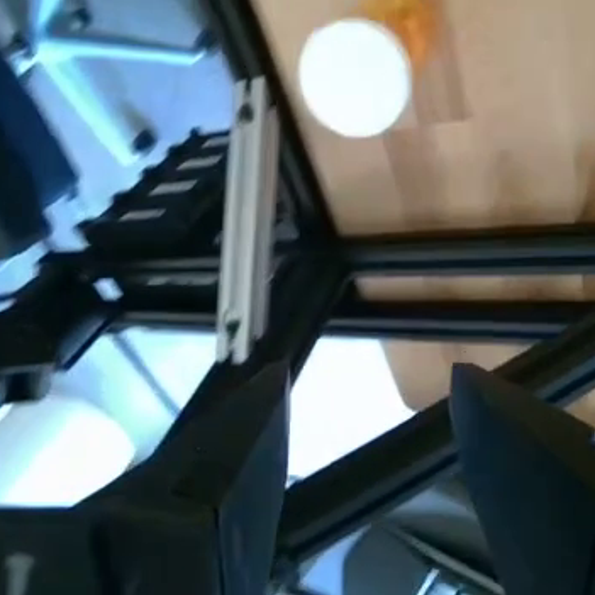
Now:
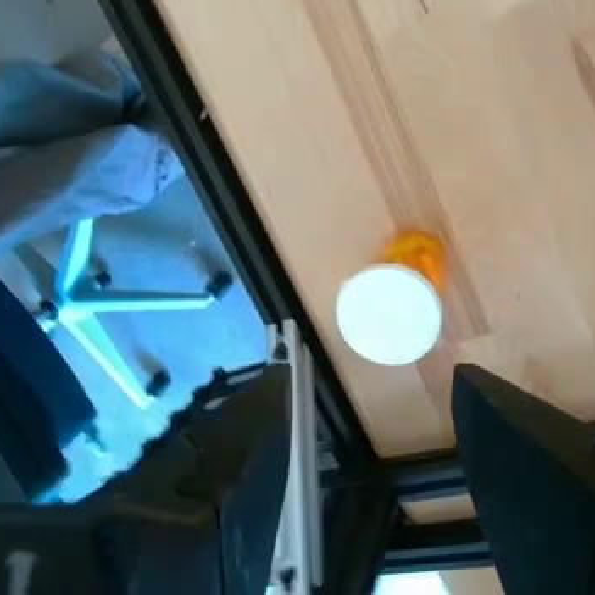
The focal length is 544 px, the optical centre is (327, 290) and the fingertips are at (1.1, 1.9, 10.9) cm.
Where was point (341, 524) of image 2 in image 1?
[289, 290]
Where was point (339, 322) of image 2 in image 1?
[302, 82]
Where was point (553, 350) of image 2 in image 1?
[529, 146]
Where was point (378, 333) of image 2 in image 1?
[341, 98]
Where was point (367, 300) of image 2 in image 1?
[335, 61]
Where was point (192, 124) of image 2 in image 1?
out of view
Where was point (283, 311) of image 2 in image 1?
[254, 66]
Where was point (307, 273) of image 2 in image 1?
[278, 19]
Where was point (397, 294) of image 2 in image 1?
[369, 57]
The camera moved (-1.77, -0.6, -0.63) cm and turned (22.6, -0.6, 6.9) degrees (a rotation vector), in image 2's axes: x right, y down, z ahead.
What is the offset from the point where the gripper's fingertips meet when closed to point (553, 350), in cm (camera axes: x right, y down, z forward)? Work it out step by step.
Same point in image 1: (529, 146)
Lens distortion: small
With the camera's turn undone = (529, 146) rotated by (-22.6, 0.6, -6.9) degrees = (523, 341)
Parallax in x = 523 - 553 = -30 px
Pixels from centre = 523 - 327 = 196 px
Depth = (focal length * move right - pixels from centre * move ahead) / parallax = (544 * (-1.77) - 196 * (-0.63)) / (-30) = (-962.88 - (-123.48)) / (-30) = -839.4 / (-30) = 28.0 cm
Right of the camera = (x - centre x) * depth / focal length = (553 - 327) * 28.0 / 544 = 11.6 cm
Down from the camera = (y - centre y) * depth / focal length = (350 - 290) * 28.0 / 544 = 3.1 cm
Offset = (right, down, depth) - fingertips = (11.6, 3.1, 28.0) - (1.1, 1.9, 10.9) = (10.5, 1.2, 17.1) cm
If I closed now, would that point be between the fingertips? no
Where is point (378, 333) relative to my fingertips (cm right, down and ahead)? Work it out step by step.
Same point in image 1: (341, 98)
Lens distortion: small
With the camera's turn undone = (341, 98) rotated by (-22.6, 0.6, -6.9) degrees = (337, 319)
Parallax in x = 337 - 378 = -41 px
Pixels from centre = 337 - 327 = 10 px
Depth = (focal length * move right - pixels from centre * move ahead) / parallax = (544 * (-1.77) - 10 * (-0.63)) / (-41) = (-962.88 - (-6.3)) / (-41) = -956.58 / (-41) = 23.3 cm
Right of the camera = (x - centre x) * depth / focal length = (378 - 327) * 23.3 / 544 = 2.2 cm
Down from the camera = (y - centre y) * depth / focal length = (333 - 290) * 23.3 / 544 = 1.8 cm
Offset = (right, down, depth) - fingertips = (2.2, 1.8, 23.3) - (1.1, 1.9, 10.9) = (1.1, -0.1, 12.4) cm
If I closed now, would that point be between the fingertips? no
